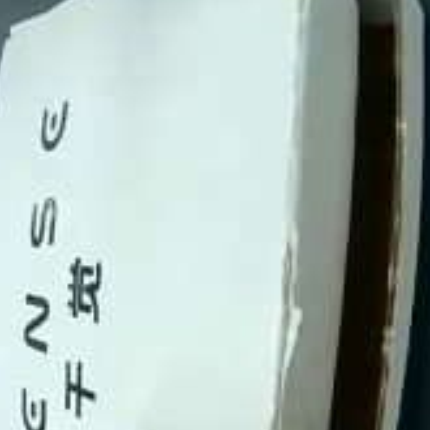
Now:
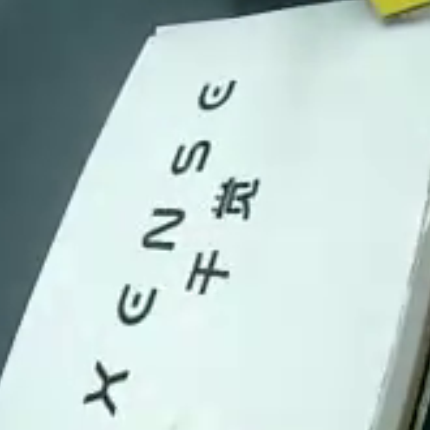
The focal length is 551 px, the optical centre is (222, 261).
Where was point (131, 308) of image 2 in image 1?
[37, 425]
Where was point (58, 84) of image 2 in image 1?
out of view
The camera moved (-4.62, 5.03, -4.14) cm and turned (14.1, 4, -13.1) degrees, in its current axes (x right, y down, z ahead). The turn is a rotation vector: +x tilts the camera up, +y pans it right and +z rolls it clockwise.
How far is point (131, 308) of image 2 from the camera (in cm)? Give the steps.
Same point in image 1: (37, 425)
Lens distortion: too large to triangulate
Depth by eye ≈ 16.6 cm
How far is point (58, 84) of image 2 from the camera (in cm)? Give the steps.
Same point in image 1: out of view, so can't triangulate
Depth by eye ≈ 33.6 cm
